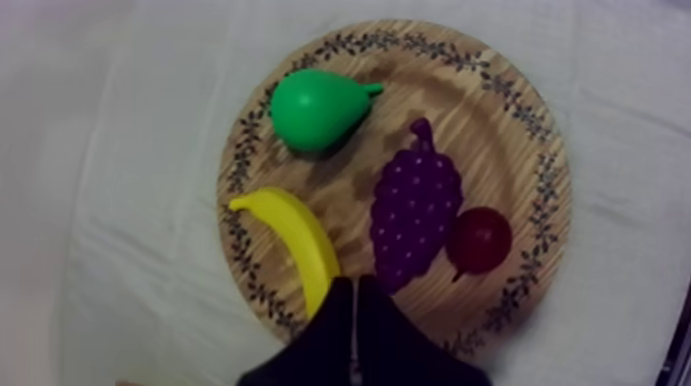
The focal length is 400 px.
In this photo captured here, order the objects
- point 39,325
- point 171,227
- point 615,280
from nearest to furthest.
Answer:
point 615,280 < point 171,227 < point 39,325

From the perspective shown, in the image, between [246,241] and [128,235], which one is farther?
[128,235]

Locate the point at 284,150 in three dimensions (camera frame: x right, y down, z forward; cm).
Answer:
(-5.8, -4.4, 37.7)

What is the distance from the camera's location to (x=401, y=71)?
1.134 ft

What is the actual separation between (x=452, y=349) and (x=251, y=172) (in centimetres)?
24.9

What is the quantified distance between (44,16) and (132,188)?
0.26 metres

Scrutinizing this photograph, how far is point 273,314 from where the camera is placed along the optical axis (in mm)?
365

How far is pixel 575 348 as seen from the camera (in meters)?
0.29

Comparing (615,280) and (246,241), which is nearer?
(615,280)

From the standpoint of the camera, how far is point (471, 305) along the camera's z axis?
1.031 ft

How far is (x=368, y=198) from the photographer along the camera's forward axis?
35.3cm

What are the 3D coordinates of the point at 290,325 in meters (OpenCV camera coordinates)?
(-0.051, 0.122, 0.359)

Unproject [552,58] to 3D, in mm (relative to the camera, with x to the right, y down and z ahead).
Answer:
(188, -126, 310)

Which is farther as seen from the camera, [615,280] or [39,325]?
[39,325]

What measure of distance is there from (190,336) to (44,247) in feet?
0.91

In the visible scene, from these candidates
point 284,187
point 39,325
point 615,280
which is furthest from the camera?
point 39,325

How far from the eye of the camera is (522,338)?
304 millimetres

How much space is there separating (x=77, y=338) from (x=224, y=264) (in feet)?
1.05

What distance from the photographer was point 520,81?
307 millimetres

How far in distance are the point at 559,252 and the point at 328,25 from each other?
12.00 inches

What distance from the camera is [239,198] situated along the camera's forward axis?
1.221 ft

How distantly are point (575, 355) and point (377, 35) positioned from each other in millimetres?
344

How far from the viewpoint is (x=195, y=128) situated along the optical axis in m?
0.42
